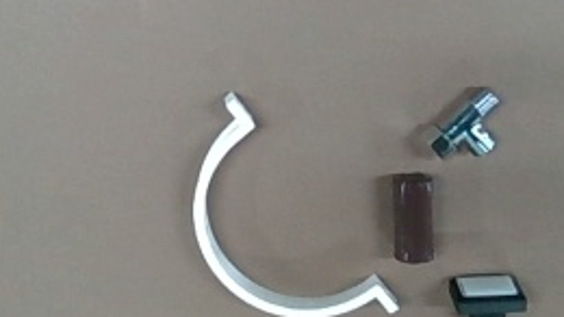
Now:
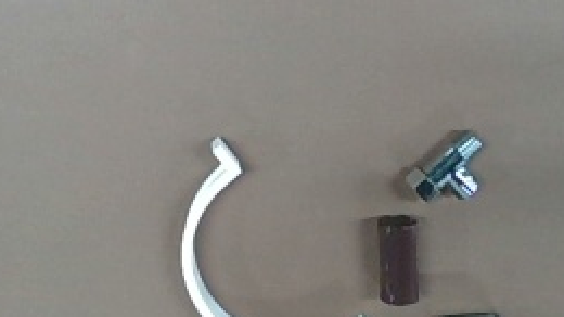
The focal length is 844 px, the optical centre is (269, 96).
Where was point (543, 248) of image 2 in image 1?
[560, 207]
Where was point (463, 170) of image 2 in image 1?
[479, 126]
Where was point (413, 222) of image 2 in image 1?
[428, 180]
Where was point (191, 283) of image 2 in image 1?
[204, 241]
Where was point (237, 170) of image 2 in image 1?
[250, 125]
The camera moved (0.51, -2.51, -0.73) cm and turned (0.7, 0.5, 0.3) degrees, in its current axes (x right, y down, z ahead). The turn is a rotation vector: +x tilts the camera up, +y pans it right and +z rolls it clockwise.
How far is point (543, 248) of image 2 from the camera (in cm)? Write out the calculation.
Match in image 1: (560, 207)
Lens distortion: small
Without the rotation = (560, 207) rotated by (-0.7, -0.5, -0.3) degrees = (553, 216)
Shift in y = 216 - 248 = -32 px
Pixels from centre = 216 - 96 = 120 px
Depth = (focal length * move down - pixels from centre * move ahead) / shift = (844 * (-2.51) - 120 * (-0.73)) / (-32) = (-2118.44 - (-87.6)) / (-32) = -2030.84 / (-32) = 63.5 cm
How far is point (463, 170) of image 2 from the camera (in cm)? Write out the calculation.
Match in image 1: (479, 126)
Lens distortion: small
Without the rotation = (479, 126) rotated by (-0.7, -0.5, -0.3) degrees = (471, 135)
Shift in y = 135 - 170 = -35 px
Pixels from centre = 135 - 96 = 39 px
Depth = (focal length * move down - pixels from centre * move ahead) / shift = (844 * (-2.51) - 39 * (-0.73)) / (-35) = (-2118.44 - (-28.47)) / (-35) = -2089.97 / (-35) = 59.7 cm
